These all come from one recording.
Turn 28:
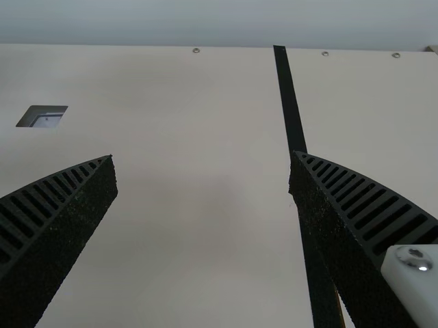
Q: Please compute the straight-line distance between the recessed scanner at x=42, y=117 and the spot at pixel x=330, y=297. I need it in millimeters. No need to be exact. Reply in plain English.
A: About 465 millimeters.
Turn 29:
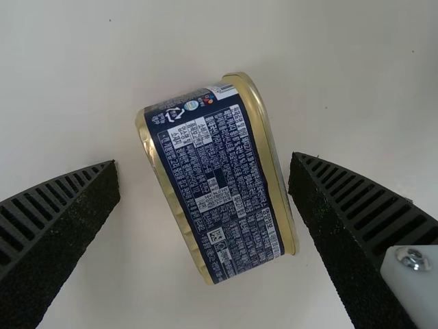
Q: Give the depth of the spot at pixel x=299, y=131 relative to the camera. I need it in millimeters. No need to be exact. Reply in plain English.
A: Looks like 184 millimeters.
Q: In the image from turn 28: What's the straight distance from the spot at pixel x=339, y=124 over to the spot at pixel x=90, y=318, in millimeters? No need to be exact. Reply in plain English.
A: Around 400 millimeters.
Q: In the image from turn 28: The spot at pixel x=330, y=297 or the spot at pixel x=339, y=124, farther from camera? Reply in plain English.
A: It would be the spot at pixel x=339, y=124.
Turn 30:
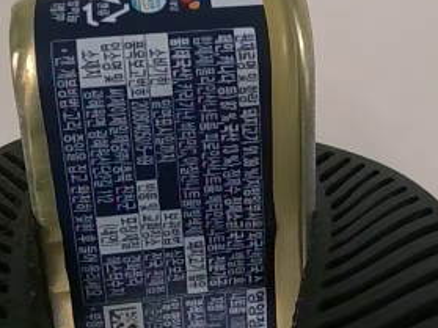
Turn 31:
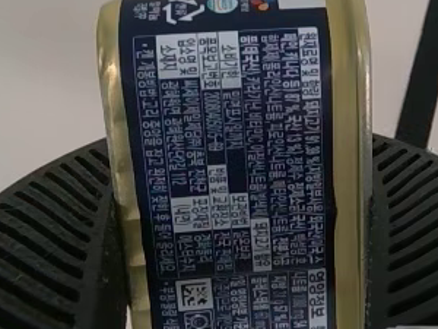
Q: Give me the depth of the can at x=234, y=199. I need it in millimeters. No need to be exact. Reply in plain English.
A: I'd estimate 101 millimeters.
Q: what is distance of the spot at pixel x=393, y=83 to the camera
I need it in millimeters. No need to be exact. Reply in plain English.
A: About 377 millimeters from the camera.
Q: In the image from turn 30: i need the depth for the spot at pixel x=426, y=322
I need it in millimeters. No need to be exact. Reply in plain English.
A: Its depth is about 78 millimeters.
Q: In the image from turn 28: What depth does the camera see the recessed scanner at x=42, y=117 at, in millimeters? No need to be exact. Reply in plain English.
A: Depth: 418 millimeters.
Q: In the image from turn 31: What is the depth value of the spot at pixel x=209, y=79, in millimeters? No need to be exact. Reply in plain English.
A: About 96 millimeters from the camera.
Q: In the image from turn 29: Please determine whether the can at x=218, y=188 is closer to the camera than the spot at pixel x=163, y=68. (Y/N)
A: Y
